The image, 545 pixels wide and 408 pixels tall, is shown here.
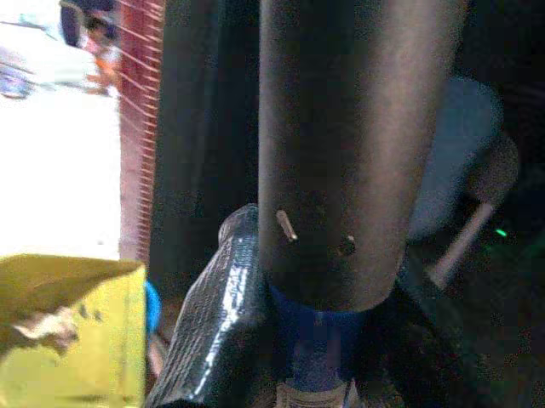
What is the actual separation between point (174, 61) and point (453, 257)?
794mm

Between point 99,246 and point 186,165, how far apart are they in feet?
1.91

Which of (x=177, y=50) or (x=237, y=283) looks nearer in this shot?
(x=237, y=283)

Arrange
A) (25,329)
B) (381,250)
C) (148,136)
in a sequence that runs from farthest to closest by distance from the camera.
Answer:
(148,136), (25,329), (381,250)

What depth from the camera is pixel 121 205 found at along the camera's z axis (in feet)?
3.31

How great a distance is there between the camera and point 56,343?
0.61 meters

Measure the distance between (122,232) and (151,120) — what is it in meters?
0.45

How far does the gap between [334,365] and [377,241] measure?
0.098ft

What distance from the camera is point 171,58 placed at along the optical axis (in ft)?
2.33

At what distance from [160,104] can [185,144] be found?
120 millimetres

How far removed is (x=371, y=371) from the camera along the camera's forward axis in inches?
2.56

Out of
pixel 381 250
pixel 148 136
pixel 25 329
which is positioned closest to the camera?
pixel 381 250

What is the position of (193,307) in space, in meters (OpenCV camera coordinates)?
(-0.014, 0.019, 0.061)

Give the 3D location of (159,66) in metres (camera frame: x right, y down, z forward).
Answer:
(-0.229, -0.274, 0.704)

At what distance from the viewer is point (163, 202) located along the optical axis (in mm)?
889

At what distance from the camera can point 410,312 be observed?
6.0cm

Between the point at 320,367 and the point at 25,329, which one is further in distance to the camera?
the point at 25,329

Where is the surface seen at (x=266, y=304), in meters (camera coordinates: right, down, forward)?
(-0.001, 0.019, 0.062)

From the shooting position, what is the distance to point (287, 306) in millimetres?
61

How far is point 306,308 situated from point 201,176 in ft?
2.89

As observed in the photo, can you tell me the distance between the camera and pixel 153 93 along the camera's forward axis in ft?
2.40

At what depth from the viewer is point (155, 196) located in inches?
34.12

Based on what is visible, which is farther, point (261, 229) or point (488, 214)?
point (488, 214)
